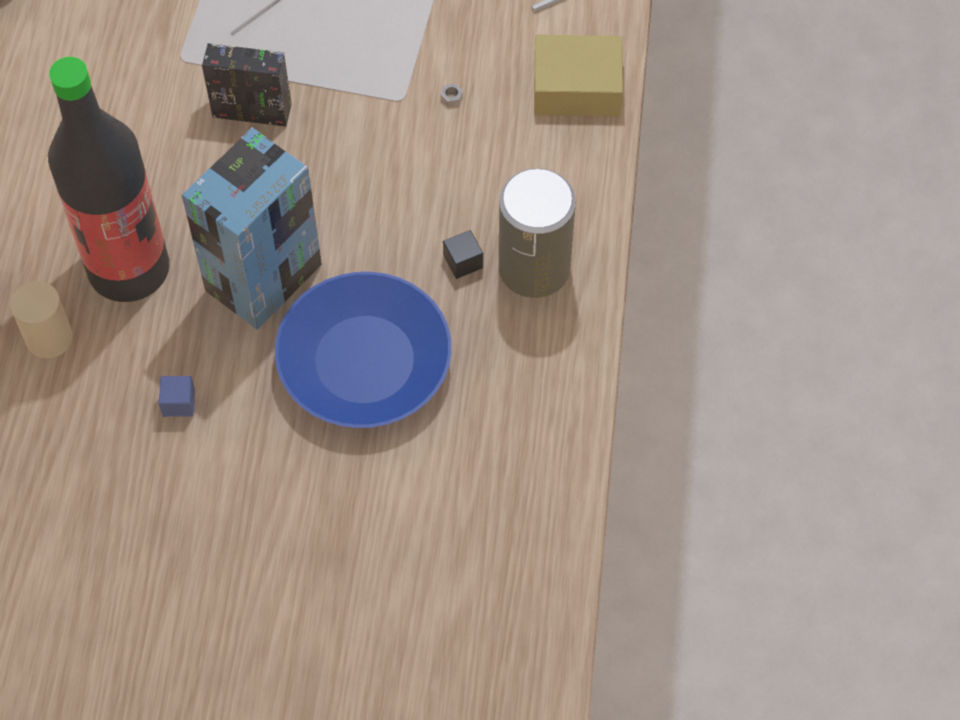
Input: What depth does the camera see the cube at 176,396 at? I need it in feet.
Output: It's about 5.7 feet away.
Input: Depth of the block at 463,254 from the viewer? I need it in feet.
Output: The depth is 5.9 feet.
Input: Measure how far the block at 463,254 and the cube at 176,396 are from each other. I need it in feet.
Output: It comes to 0.9 feet.
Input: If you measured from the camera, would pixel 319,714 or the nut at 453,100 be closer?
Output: That's pixel 319,714.
